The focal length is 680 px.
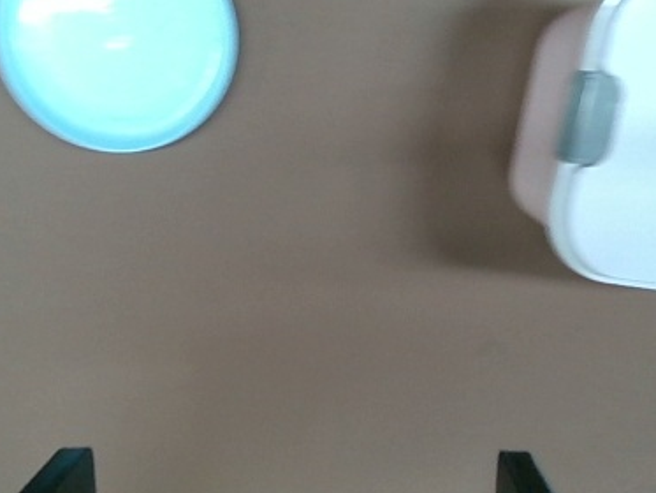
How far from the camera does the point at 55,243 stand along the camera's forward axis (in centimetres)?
59.5

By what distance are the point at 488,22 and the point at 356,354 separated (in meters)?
0.334

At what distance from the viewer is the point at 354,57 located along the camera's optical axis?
0.592 meters

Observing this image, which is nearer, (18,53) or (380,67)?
(18,53)

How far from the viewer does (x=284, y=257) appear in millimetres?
631

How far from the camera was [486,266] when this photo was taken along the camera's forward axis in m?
0.666

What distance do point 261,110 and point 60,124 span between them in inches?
6.52

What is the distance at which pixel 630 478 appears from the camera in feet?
2.512

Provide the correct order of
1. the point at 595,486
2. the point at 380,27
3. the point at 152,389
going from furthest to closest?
the point at 595,486 > the point at 152,389 > the point at 380,27

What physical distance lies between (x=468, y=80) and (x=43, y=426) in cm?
50.6

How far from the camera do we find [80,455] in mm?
151

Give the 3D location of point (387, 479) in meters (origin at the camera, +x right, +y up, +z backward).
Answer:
(0.063, -0.243, -0.714)

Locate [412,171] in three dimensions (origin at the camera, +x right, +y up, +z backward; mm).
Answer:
(78, 69, -628)

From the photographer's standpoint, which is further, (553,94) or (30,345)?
(30,345)

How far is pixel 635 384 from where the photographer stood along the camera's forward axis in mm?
733

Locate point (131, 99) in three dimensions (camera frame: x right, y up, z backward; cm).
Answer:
(-16.4, 12.2, -56.7)

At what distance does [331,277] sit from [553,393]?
277 millimetres

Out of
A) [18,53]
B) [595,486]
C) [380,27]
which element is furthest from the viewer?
[595,486]

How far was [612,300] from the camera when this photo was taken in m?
0.699

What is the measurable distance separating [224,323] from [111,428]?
0.148 m

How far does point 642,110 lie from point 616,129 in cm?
2.4

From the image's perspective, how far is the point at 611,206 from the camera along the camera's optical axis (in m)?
0.499

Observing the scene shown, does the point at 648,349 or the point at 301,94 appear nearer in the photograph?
the point at 301,94
